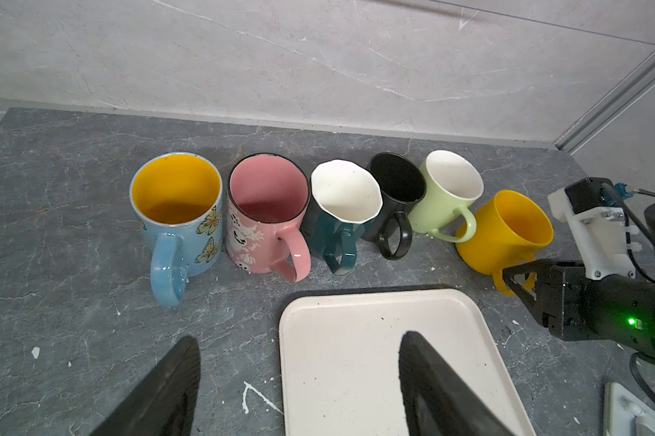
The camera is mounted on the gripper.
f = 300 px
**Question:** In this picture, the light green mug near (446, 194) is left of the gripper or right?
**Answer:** right

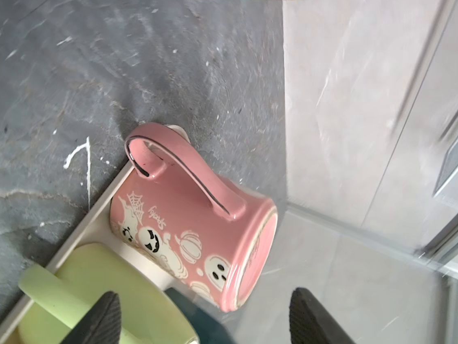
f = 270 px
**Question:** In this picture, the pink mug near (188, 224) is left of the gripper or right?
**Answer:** left

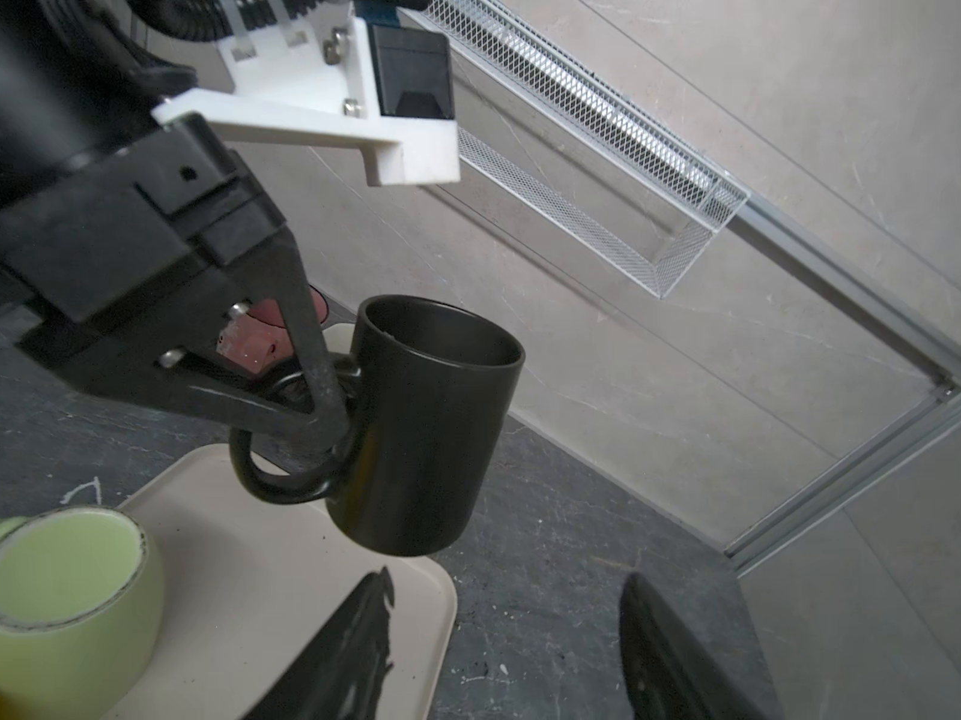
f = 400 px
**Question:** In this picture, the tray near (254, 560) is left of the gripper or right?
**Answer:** left

